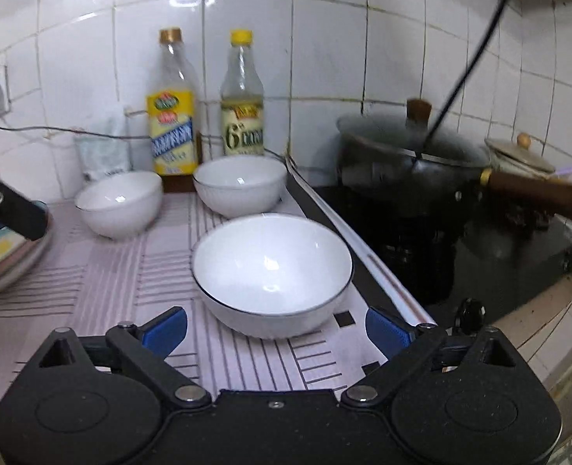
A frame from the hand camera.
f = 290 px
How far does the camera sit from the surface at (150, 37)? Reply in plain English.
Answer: Along the camera's viewing axis, the surface at (150, 37) is 359 mm out.
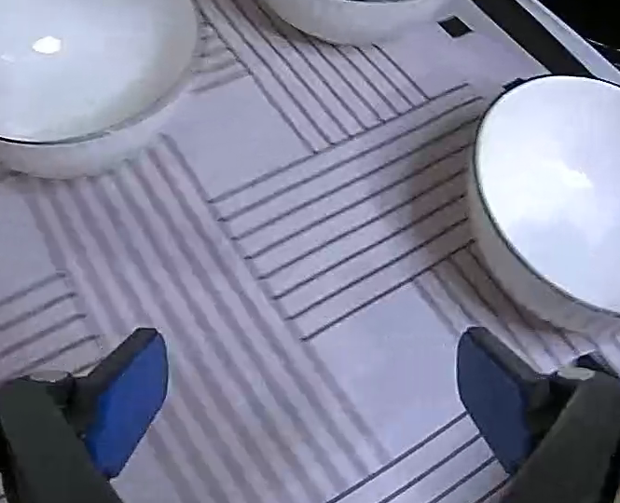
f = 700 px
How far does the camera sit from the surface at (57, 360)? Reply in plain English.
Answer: Along the camera's viewing axis, the surface at (57, 360) is 262 mm out.
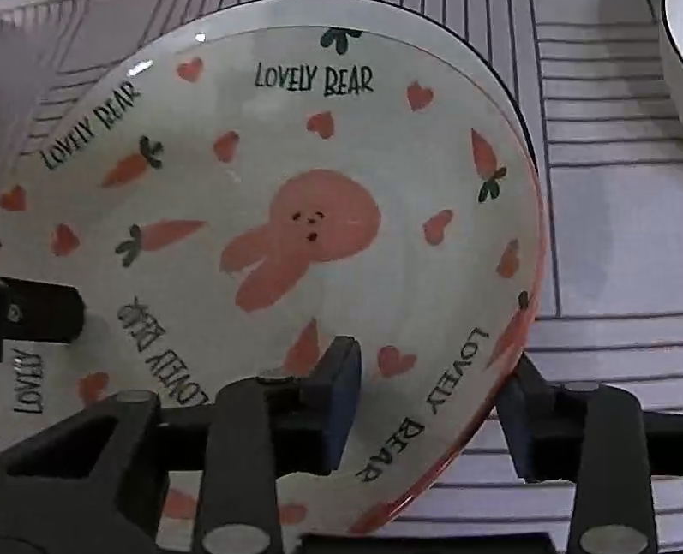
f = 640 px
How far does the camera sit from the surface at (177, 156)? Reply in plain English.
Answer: Along the camera's viewing axis, the surface at (177, 156) is 218 mm out.
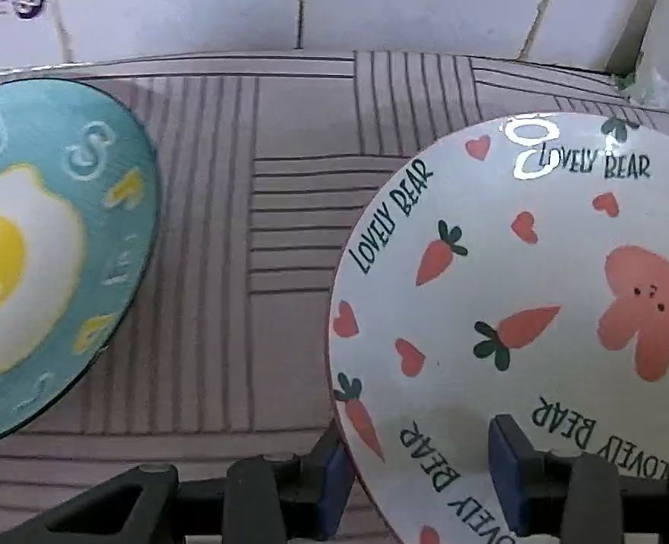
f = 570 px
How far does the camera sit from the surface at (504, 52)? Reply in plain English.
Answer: Along the camera's viewing axis, the surface at (504, 52) is 352 mm out.
